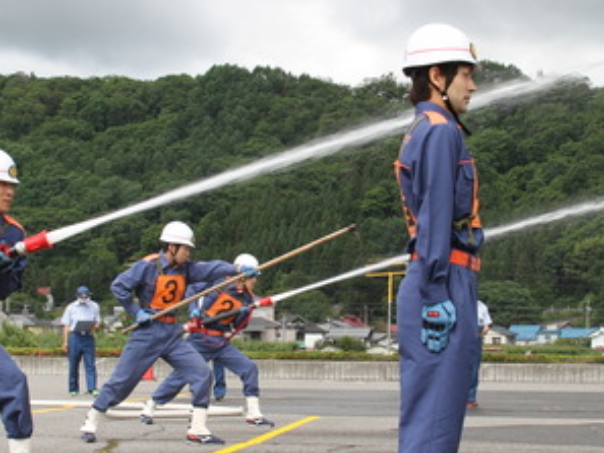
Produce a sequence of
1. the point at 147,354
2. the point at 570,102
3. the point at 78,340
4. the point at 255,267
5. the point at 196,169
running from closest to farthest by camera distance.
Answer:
the point at 147,354, the point at 255,267, the point at 78,340, the point at 570,102, the point at 196,169

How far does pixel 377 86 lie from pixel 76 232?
32.9ft

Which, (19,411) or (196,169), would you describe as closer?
(19,411)

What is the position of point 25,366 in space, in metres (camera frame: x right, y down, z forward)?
(-7.91, 4.01, 30.11)

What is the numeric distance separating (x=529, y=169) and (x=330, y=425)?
42.6m

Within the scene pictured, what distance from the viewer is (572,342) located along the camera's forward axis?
63.3 m

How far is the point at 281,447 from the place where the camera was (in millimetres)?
8720

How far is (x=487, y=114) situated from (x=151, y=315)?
3407 cm

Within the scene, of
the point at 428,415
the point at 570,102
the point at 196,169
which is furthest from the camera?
the point at 196,169

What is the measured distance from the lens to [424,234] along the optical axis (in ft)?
13.8

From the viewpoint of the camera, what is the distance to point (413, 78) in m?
4.70

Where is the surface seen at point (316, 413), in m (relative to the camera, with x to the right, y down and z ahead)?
(0.18, 2.35, 13.22)

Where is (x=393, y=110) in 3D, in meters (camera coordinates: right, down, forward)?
(1.10, -1.40, 12.93)

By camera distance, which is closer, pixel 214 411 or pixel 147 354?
pixel 147 354

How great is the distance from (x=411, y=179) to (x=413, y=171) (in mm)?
38

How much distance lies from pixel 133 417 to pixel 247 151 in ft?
155

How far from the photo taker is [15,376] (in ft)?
20.4

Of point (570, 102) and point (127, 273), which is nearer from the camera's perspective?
point (127, 273)

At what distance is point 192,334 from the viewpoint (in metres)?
12.3

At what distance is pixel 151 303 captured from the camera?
990 cm

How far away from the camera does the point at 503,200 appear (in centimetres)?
5810

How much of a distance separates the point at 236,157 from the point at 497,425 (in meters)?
48.6
